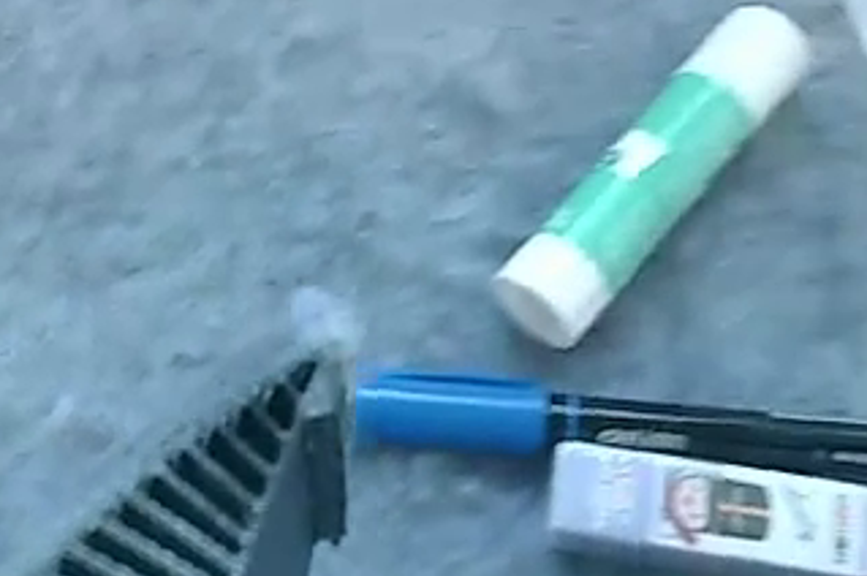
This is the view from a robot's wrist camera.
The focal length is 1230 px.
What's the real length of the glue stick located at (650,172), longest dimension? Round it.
9cm.
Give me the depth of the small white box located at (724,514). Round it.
21cm.
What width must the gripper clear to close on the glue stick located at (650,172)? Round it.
2cm.
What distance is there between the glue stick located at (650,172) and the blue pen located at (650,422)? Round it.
5cm.
